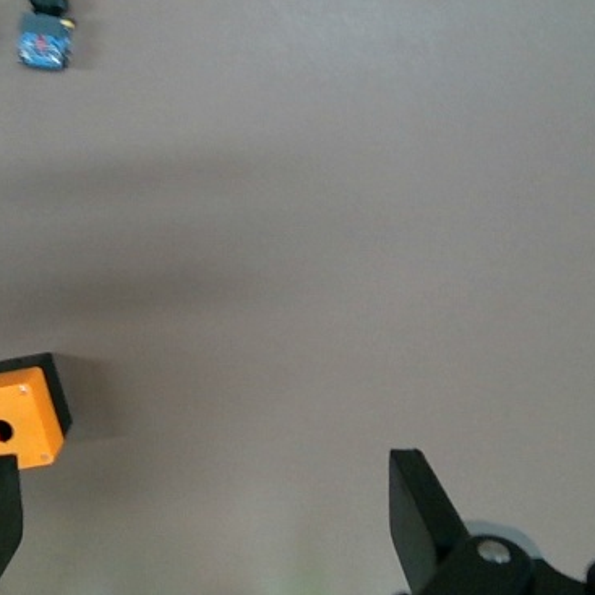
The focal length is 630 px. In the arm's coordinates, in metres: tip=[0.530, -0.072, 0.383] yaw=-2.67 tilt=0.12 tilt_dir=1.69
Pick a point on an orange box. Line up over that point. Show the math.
Orange box: pixel (13, 414)
Where the gripper would land: (248, 200)
Gap right in the image ≈ -0.199 m
Gap up in the image ≈ -0.171 m
Image right, in the arm's axes = (cos(yaw), sin(yaw)) = (cos(-2.67), sin(-2.67)) = (-0.891, -0.454)
Image up, in the arm's axes = (-sin(yaw), cos(yaw)) = (0.454, -0.891)
Move = gap right * image right + gap up * image up = -0.199 * (-0.891, -0.454) + (-0.171) * (0.454, -0.891) = (0.100, 0.243) m
New position = tip + move = (0.530, -0.072) + (0.100, 0.243) = (0.630, 0.171) m
Length of the move = sqrt(0.100^2 + 0.243^2) = 0.263 m
Already lined up (within 0.02 m)? 0.263 >= 0.02, so no
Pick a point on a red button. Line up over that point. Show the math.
Red button: pixel (44, 15)
Where the gripper would land: (248, 200)
Gap right in the image ≈ -0.158 m
Gap up in the image ≈ 0.153 m
Image right, in the arm's axes = (cos(yaw), sin(yaw)) = (cos(-2.67), sin(-2.67)) = (-0.891, -0.454)
Image up, in the arm's axes = (-sin(yaw), cos(yaw)) = (0.454, -0.891)
Move = gap right * image right + gap up * image up = -0.158 * (-0.891, -0.454) + 0.153 * (0.454, -0.891) = (0.210, -0.065) m
New position = tip + move = (0.530, -0.072) + (0.210, -0.065) = (0.740, -0.137) m
Length of the move = sqrt(0.210^2 + (-0.065)^2) = 0.220 m
Already lined up (within 0.02 m)? 0.220 >= 0.02, so no
